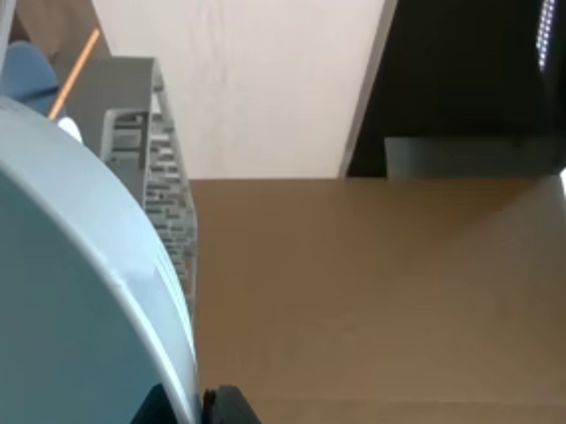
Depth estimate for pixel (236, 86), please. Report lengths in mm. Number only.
959
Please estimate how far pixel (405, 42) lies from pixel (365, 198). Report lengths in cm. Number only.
40.6
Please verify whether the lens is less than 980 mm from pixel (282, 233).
No.
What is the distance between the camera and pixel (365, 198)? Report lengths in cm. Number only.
127.2
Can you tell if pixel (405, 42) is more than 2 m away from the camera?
No.
